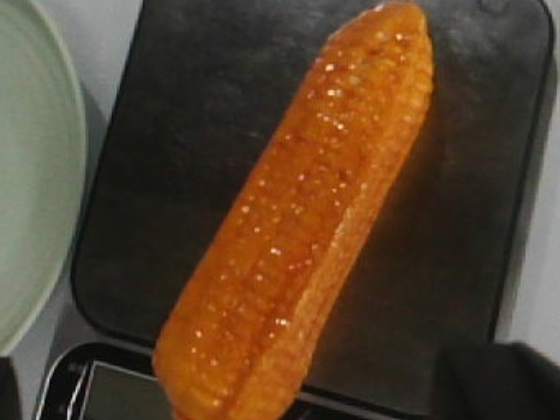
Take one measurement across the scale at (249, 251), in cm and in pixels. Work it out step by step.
Real size: about 13.8 cm
Endpoints: (84, 221), (505, 299)
Size in the image = sqrt((505 - 84)^2 + (299 - 221)^2) = 428 px
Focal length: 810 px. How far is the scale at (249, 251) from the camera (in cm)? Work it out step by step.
Depth = focal length * real size / size in the image = 810 * 13.8 / 428 = 26.1 cm
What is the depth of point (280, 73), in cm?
27.2
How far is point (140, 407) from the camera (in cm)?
27.7
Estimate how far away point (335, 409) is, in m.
0.261
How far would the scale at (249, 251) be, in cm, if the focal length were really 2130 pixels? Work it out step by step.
Depth = focal length * real size / size in the image = 2130 * 13.8 / 428 = 68.7 cm
